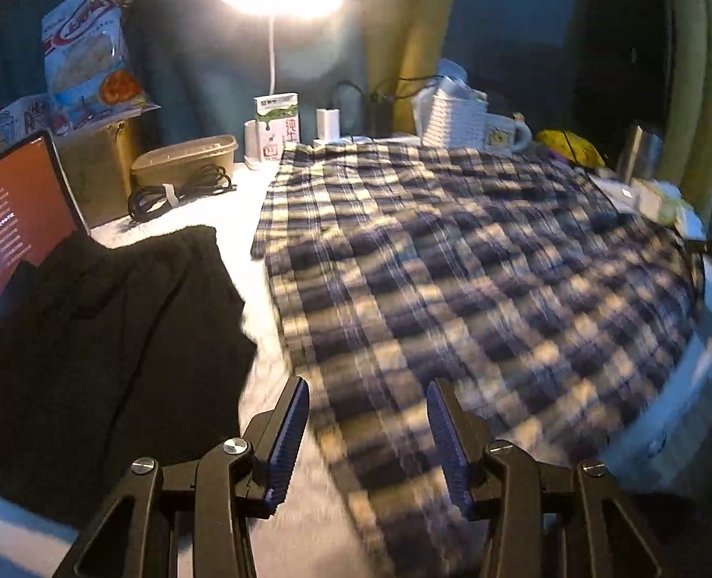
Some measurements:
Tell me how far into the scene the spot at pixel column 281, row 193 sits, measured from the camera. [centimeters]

Roughly 36.8 centimeters from the viewpoint.

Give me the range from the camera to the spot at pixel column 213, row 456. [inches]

Its depth is about 2.8 inches.

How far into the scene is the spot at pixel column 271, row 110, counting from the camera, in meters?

I'd say 0.418 meters.

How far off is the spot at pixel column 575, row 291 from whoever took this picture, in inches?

Somewhere near 8.7 inches.

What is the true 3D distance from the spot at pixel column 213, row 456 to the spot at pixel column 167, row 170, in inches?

About 16.7 inches.

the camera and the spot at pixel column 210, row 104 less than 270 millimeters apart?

No

